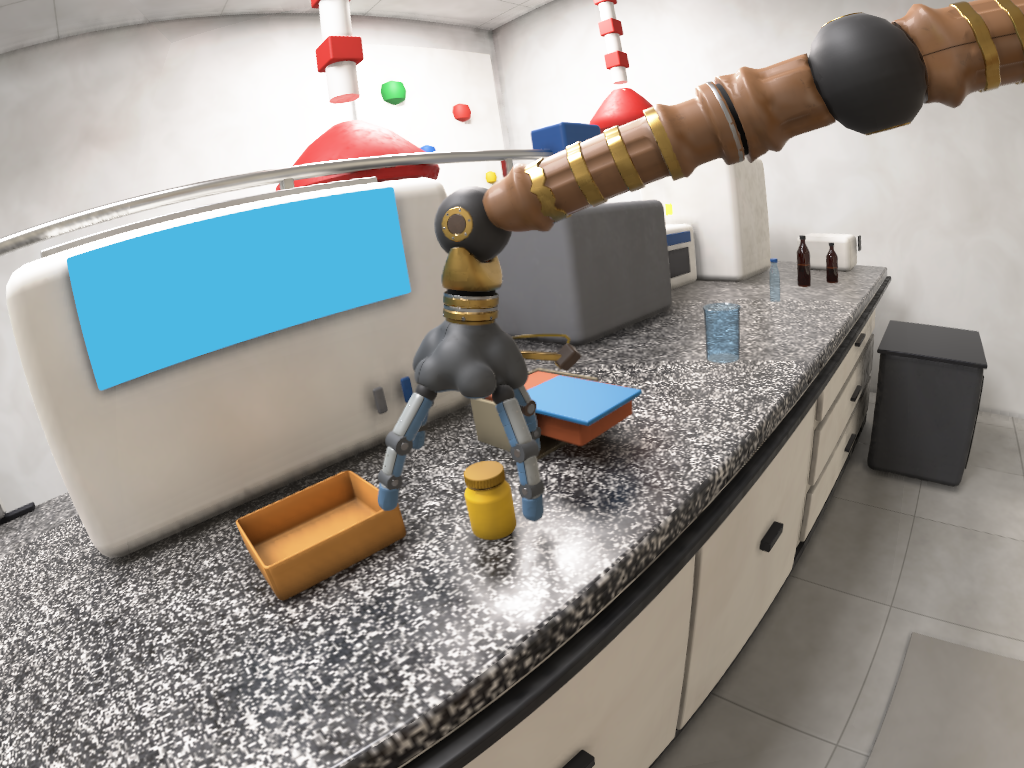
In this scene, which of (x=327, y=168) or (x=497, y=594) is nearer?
(x=497, y=594)

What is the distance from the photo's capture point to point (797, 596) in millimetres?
1443

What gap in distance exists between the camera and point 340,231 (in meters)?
0.79

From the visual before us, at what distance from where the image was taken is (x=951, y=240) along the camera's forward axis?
2113 millimetres

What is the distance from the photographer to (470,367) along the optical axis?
498 mm

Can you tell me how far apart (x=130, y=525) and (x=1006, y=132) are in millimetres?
3911

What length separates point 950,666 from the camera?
3.049ft

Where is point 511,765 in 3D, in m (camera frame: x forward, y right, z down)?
(0.560, -0.001, 0.527)

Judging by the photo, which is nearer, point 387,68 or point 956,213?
point 956,213

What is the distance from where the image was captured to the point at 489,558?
1.942 ft

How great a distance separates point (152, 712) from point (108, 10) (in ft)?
12.14

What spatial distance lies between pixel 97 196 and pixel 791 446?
376.9cm

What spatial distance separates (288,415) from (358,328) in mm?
199

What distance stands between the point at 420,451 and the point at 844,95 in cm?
83.8

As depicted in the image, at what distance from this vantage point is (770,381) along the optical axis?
38.64 inches

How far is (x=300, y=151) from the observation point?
3182mm

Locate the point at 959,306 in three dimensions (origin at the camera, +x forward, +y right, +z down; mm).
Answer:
(2190, 2717, -471)

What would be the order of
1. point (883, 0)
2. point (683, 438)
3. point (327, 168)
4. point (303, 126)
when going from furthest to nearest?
point (303, 126) → point (883, 0) → point (327, 168) → point (683, 438)

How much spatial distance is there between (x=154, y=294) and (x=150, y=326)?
0.05m

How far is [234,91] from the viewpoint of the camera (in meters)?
2.74

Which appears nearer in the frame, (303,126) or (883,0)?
(883,0)

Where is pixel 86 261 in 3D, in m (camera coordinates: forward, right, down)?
(0.519, -0.600, -0.173)

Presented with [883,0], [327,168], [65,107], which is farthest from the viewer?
[65,107]
